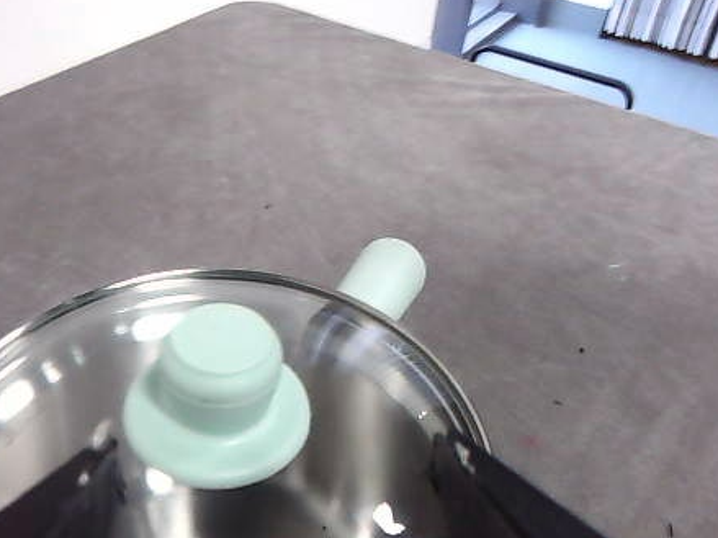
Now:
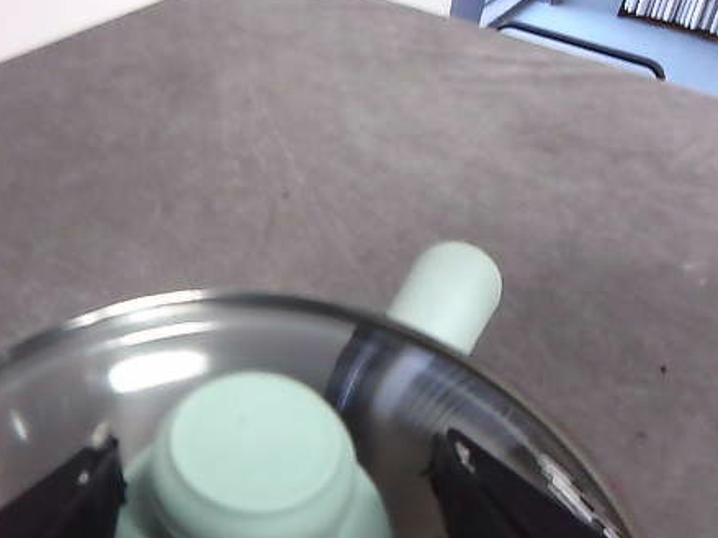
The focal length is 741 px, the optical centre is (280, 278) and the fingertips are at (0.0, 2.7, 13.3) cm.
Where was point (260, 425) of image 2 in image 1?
[225, 330]
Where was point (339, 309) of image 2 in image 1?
[296, 283]
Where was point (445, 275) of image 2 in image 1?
[380, 262]
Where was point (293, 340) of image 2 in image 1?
[259, 304]
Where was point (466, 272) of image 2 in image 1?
[396, 259]
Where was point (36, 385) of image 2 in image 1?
[85, 329]
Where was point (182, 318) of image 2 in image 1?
[179, 290]
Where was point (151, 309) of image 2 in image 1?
[157, 281]
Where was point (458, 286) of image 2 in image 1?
[390, 271]
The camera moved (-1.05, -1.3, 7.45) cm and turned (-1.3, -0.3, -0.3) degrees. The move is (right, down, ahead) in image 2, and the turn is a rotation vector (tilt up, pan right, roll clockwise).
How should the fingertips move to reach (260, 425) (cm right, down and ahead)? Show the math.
Match in image 1: (225, 330)
Lens distortion: small
Corrected for the turn = (225, 330) rotated by (1.3, 0.3, 0.3) degrees = (229, 313)
Shift in y = 313 − 425 = -112 px
Pixels from centre = 313 − 278 = 35 px
Depth = (focal length × move down − pixels from centre × move ahead) ÷ shift = (741 × (-1.3) − 35 × 7.45) ÷ (-112) = (-963.3 − 260.75) ÷ (-112) = -1224.05 ÷ (-112) = 10.9 cm
Right of the camera = (x − centre x) × depth ÷ focal length = (260 − 280) × 10.9 ÷ 741 = -0.3 cm
Down from the camera = (y − centre y) × depth ÷ focal length = (425 − 278) × 10.9 ÷ 741 = 2.2 cm
Offset = (right, down, depth) − fingertips = (-0.3, 2.2, 10.9) − (0.0, 2.7, 13.3) = (-0.3, -0.5, -2.4) cm
Would the fingertips close on that exact spot? maybe
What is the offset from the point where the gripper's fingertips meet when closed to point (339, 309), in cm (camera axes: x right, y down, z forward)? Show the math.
Match in image 1: (296, 283)
Lens distortion: small
Corrected for the turn = (296, 283) rotated by (1.3, 0.3, 0.3) degrees = (300, 266)
Shift in y = 266 − 309 = -43 px
Pixels from centre = 266 − 278 = -12 px
Depth = (focal length × move down − pixels from centre × move ahead) ÷ shift = (741 × (-1.3) − (-12) × 7.45) ÷ (-43) = (-963.3 − (-89.4)) ÷ (-43) = -873.9 ÷ (-43) = 20.3 cm
Right of the camera = (x − centre x) × depth ÷ focal length = (339 − 280) × 20.3 ÷ 741 = 1.6 cm
Down from the camera = (y − centre y) × depth ÷ focal length = (309 − 278) × 20.3 ÷ 741 = 0.8 cm
Offset = (right, down, depth) − fingertips = (1.6, 0.8, 20.3) − (0.0, 2.7, 13.3) = (1.6, -1.9, 7.0) cm
Would the fingertips close on that exact spot? no
